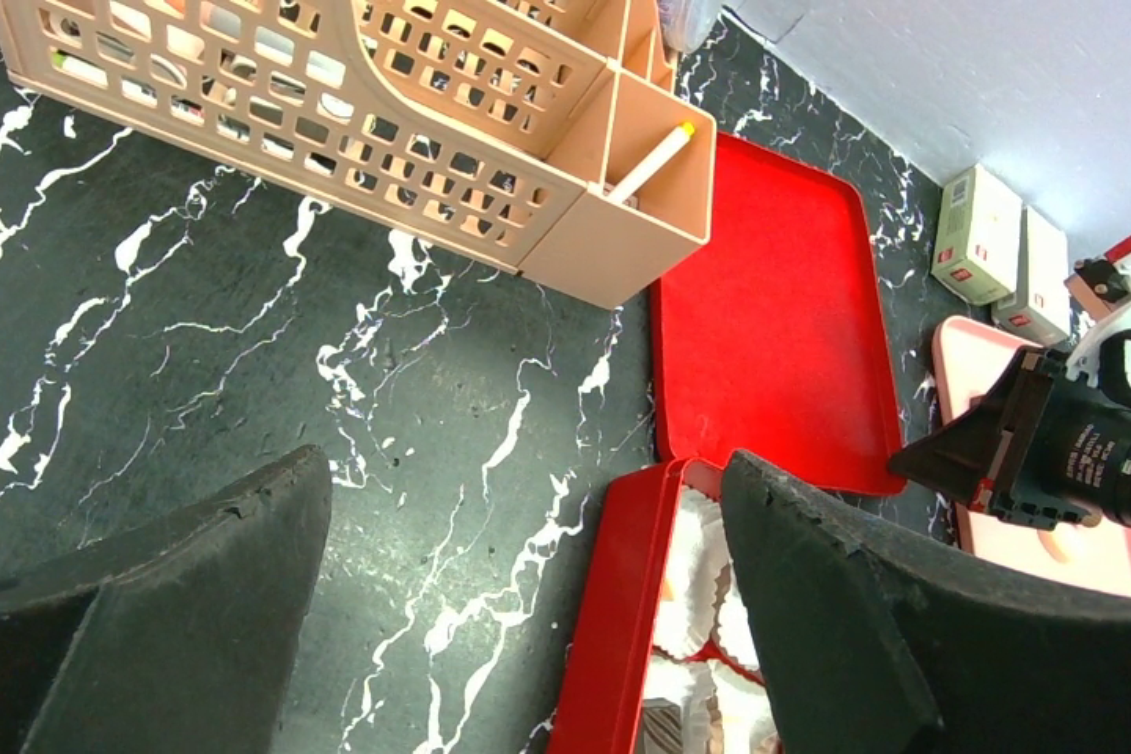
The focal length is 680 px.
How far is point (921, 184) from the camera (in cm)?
60.1
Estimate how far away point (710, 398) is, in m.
0.42
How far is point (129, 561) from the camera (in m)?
0.08
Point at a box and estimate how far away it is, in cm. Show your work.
Location: (974, 266)
Opposite edges: (939, 232), (1018, 237)
Apparent size = sqrt((1018 - 939)^2 + (237 - 232)^2) = 79 px
Real size ≈ 6.8 cm
Distance = focal length * real size / apparent size = 680 * 6.8 / 79 = 58.5 cm
